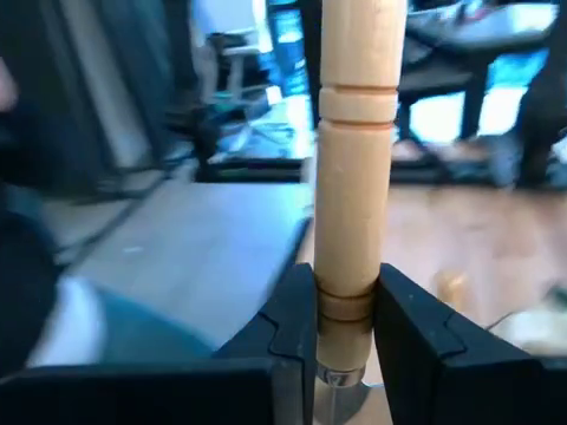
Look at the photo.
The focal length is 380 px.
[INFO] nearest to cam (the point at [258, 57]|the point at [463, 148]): The point at [463, 148].
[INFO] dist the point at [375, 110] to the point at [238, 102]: 2.6 m.
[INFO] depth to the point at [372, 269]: 0.1 m.
